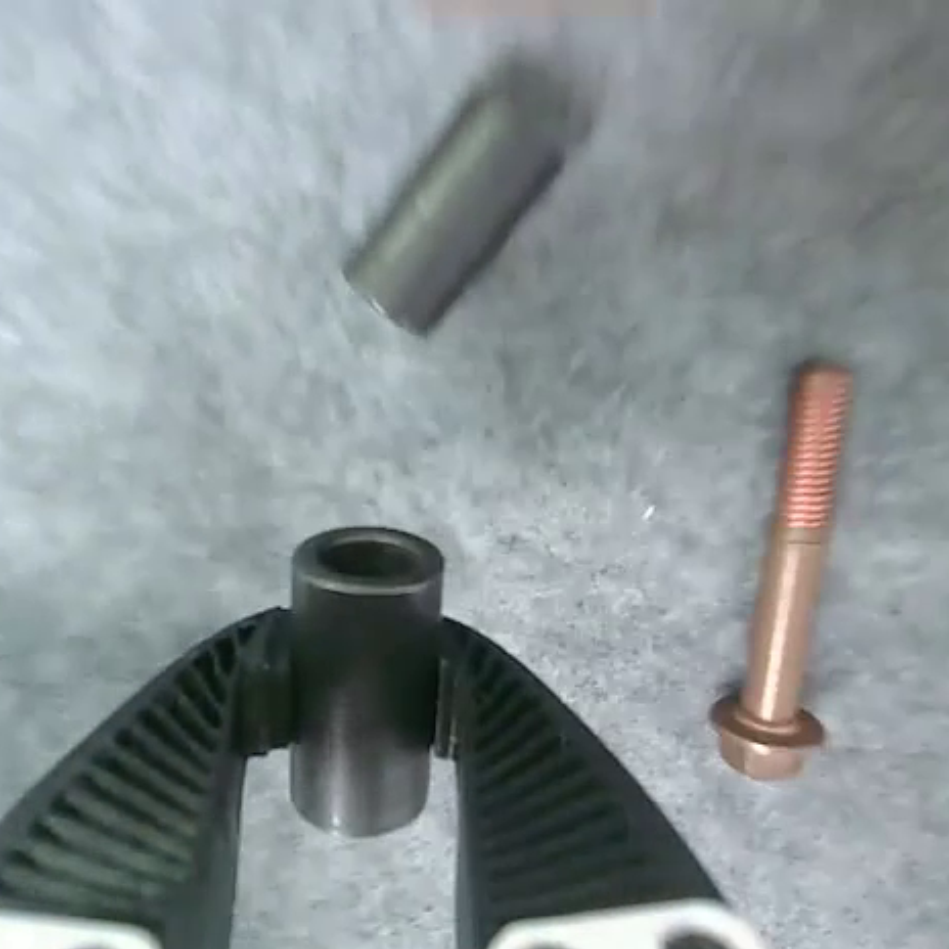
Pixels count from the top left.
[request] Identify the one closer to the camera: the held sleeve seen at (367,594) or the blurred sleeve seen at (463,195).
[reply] That's the held sleeve.
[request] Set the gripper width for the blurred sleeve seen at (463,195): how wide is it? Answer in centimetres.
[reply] Something like 1.7 cm.
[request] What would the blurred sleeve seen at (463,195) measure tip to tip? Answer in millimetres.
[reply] Approximately 47 mm.
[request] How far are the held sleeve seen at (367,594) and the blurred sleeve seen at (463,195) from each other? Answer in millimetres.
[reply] I'd say 64 mm.
